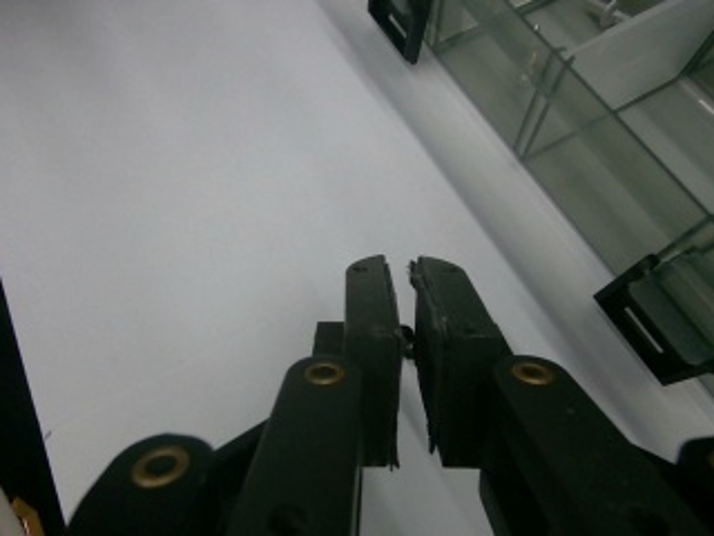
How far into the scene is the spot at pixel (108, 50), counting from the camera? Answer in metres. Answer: 0.175 metres
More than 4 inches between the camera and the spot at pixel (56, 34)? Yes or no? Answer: yes
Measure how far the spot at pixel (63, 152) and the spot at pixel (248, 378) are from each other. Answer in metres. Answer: 0.101 metres
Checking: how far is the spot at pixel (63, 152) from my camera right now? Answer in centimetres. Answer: 16.0 centimetres
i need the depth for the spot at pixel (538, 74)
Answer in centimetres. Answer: 11.5 centimetres
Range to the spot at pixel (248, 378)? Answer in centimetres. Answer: 12.9 centimetres
